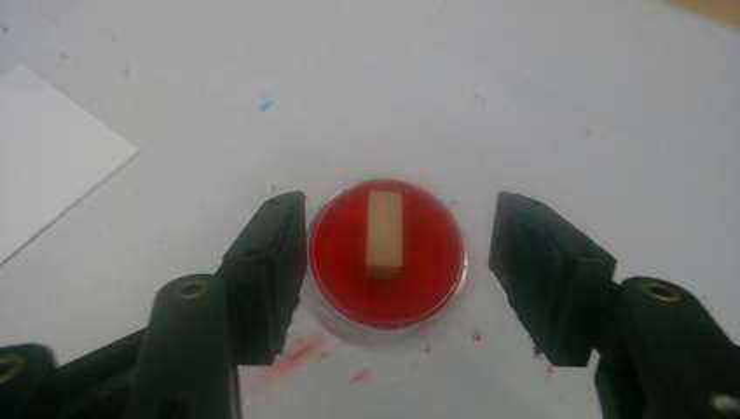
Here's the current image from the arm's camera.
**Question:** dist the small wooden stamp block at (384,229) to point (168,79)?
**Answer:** 18.1 cm

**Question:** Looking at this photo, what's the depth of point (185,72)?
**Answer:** 24.5 cm

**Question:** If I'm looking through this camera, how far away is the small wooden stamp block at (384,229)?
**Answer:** 16.5 cm

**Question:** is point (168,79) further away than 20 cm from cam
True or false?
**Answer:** true

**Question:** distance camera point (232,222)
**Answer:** 20.1 cm

